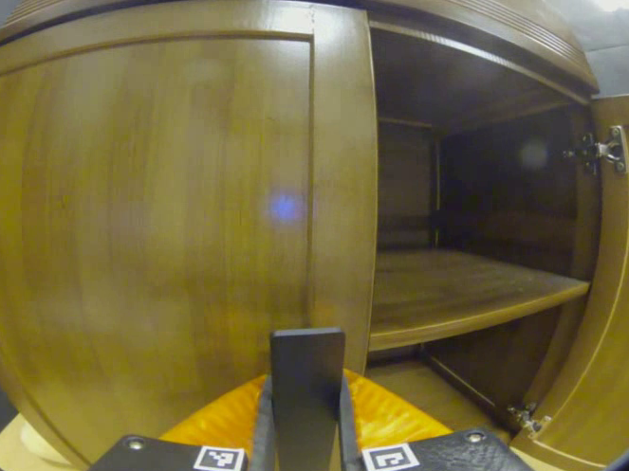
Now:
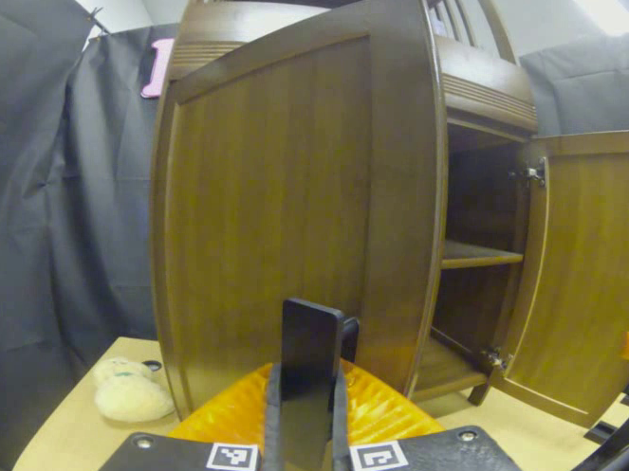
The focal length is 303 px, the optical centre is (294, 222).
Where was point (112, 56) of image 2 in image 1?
hidden
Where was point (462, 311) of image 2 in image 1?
[489, 349]
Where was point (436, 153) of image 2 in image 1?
moved
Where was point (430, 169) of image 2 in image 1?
moved
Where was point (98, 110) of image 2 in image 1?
hidden
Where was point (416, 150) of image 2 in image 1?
moved
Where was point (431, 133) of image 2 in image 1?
moved
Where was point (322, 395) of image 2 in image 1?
on the gripper
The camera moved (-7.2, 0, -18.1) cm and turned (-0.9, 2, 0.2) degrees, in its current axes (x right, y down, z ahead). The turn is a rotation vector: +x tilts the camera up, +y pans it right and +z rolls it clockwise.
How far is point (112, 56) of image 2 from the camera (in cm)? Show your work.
In image 1: hidden, so can't triangulate
Depth ~ 91.9 cm
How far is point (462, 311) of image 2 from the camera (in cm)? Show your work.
In image 1: (489, 349)
Lens distortion: too large to triangulate
Depth ~ 55.8 cm
